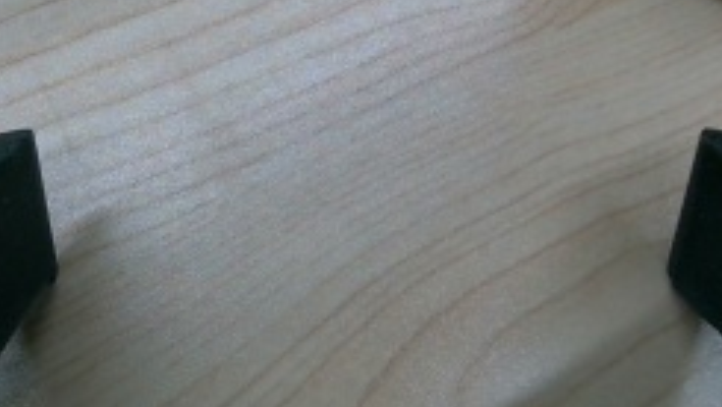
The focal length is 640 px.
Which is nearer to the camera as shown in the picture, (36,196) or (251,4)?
(36,196)

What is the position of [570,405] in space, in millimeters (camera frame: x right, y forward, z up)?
(29, 92, -28)

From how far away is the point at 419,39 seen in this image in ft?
0.360

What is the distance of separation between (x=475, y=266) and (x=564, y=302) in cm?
1.4

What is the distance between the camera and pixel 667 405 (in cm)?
9.3

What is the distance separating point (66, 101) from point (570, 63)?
0.277 feet

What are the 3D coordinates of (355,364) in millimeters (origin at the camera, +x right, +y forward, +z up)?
(-1, 91, -23)

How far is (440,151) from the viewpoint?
0.103 metres

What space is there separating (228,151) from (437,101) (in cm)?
3.5

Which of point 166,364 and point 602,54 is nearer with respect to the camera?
point 166,364

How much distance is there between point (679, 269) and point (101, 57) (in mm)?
96

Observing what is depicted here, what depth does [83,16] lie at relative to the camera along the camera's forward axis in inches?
4.16

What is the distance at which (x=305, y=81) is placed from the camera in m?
0.105

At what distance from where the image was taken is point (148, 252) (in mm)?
94

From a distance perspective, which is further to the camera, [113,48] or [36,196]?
[113,48]

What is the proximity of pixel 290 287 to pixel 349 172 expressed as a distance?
2.0 centimetres

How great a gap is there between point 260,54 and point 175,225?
1.27 inches

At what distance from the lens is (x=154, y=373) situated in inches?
3.49

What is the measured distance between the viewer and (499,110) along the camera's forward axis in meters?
0.107

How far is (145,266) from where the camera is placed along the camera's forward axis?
0.093 m

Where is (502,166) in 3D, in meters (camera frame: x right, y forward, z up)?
(0.022, 0.103, 0.006)
